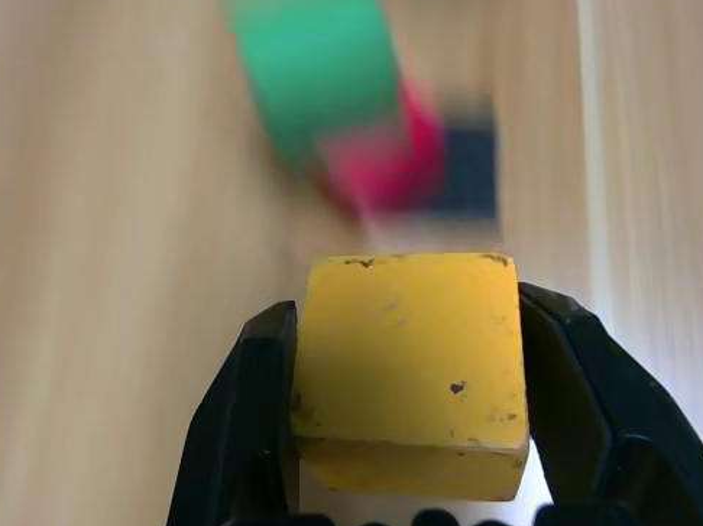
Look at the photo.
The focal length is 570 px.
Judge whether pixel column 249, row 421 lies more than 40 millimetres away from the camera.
Yes
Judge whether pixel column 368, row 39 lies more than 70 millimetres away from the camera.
Yes
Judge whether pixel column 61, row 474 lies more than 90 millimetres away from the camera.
Yes
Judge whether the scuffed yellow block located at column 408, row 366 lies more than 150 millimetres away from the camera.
No
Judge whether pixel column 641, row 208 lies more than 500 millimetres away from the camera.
No
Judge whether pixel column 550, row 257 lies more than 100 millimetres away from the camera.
Yes
